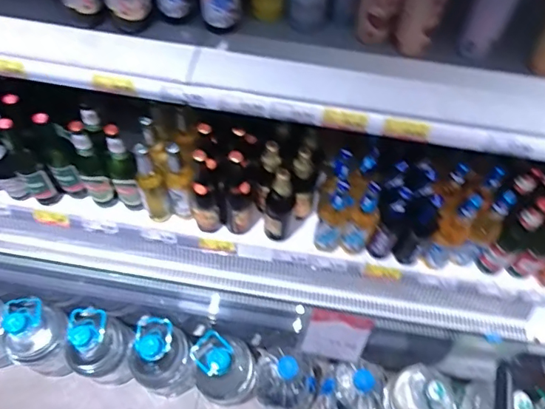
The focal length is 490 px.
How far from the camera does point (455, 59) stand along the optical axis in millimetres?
1064

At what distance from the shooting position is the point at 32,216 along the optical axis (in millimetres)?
1335

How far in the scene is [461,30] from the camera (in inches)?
40.21

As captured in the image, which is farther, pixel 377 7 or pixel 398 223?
pixel 398 223

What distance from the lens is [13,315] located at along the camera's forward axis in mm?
1256

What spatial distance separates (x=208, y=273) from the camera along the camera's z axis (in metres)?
1.345

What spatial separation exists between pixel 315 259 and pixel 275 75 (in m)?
0.474

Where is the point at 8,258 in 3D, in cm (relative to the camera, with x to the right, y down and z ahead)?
(-70.9, 14.5, 133.5)

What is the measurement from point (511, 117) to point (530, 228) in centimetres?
24.9

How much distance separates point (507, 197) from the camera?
1.019 meters

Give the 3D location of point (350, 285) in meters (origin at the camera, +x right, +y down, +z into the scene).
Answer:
(0.207, 0.212, 1.281)

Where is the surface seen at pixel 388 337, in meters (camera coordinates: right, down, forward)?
(0.293, 0.336, 1.222)

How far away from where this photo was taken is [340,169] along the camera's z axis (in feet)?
3.675

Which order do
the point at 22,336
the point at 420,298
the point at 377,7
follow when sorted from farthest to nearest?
the point at 22,336 > the point at 420,298 > the point at 377,7

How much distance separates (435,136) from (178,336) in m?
0.824

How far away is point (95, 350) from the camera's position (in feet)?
4.163

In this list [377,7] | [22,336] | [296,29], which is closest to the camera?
[377,7]

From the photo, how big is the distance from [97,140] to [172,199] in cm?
22.9

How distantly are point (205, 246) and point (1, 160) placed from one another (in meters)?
0.536

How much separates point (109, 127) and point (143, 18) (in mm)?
240

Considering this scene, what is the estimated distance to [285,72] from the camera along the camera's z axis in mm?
1074

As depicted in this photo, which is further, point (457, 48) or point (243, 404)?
point (243, 404)

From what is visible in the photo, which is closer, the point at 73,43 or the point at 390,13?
the point at 390,13
